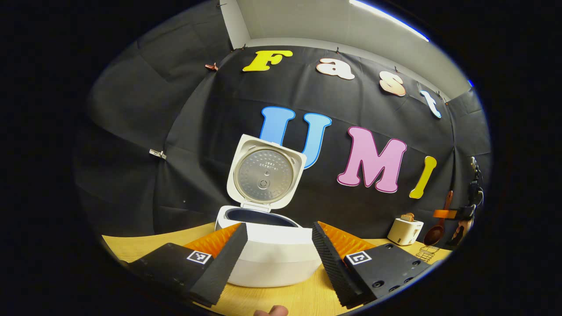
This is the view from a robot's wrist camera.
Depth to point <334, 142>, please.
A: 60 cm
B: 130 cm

A

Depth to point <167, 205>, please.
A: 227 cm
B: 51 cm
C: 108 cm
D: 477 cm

B

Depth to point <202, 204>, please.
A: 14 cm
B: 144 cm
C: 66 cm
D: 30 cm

C

